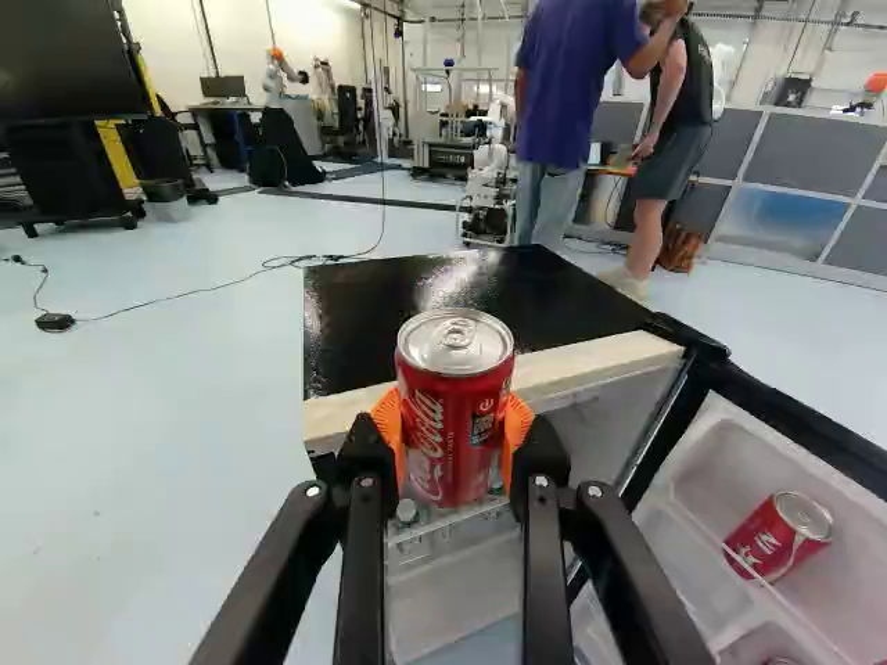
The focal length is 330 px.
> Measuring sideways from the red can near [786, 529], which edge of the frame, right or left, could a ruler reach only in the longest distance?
Left
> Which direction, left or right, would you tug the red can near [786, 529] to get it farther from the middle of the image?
Right
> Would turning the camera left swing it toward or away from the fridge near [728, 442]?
Away from
